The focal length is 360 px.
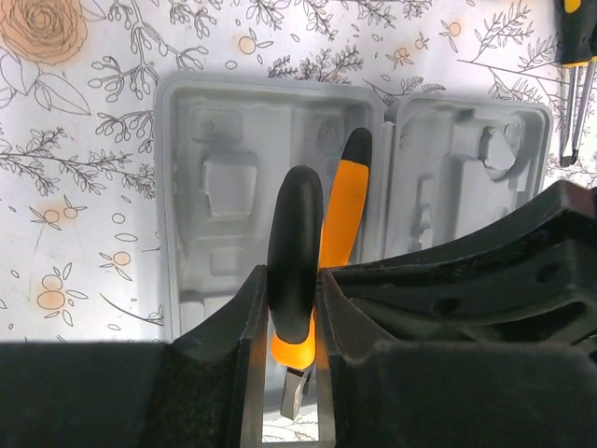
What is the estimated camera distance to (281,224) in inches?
4.66

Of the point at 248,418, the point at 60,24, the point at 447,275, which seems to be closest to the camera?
the point at 248,418

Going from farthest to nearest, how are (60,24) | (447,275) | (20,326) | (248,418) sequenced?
(20,326)
(60,24)
(447,275)
(248,418)

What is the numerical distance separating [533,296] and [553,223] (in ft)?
0.109

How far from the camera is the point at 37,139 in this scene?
6.91 inches

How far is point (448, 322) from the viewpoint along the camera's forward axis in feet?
0.385

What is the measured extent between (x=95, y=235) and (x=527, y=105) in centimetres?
27.8

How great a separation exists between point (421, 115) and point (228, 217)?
0.140m

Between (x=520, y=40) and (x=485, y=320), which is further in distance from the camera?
(x=520, y=40)

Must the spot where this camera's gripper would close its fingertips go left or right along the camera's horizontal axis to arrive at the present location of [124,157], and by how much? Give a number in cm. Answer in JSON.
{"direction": "left", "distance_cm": 8.8}

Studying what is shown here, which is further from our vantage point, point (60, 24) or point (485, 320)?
point (60, 24)

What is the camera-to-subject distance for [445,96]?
227 millimetres

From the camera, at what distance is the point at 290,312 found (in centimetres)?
13.4

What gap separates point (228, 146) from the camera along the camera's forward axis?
0.203 meters

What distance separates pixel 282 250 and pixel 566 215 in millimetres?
89

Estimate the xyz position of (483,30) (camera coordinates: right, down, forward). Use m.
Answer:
(0.120, -0.130, 0.234)

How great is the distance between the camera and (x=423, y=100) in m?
0.223

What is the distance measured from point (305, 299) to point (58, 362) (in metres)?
0.103

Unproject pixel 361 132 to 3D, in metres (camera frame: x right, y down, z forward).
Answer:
(0.031, -0.050, 0.185)

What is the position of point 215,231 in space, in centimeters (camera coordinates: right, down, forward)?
(-4.9, 0.2, 21.2)

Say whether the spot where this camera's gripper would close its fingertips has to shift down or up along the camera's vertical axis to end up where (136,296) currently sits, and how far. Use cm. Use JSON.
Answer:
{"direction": "down", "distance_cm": 2.0}

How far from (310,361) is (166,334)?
9.6 cm

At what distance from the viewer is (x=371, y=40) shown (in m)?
0.214

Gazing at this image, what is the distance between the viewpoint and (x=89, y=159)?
0.184 metres

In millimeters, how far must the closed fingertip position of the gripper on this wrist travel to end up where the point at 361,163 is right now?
72

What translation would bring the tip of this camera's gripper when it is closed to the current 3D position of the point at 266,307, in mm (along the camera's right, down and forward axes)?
(-8, 9, -20)
